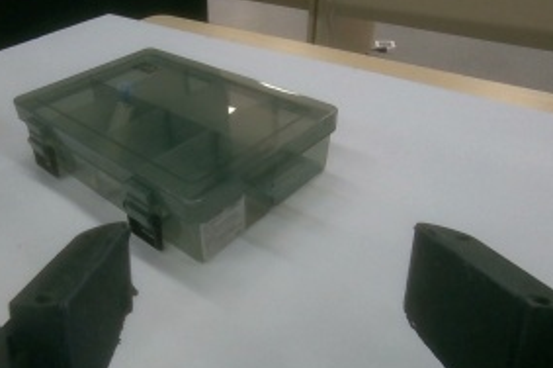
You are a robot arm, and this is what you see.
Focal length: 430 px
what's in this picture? a see-through, greenish plastic case with dark latches sits on a white table, with two dark gripper fingers in the foreground.
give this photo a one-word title container
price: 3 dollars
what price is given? 3 dollars
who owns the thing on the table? i can't tell who owns it from the photo.
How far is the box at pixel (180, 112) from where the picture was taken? Approximately 301 millimetres.
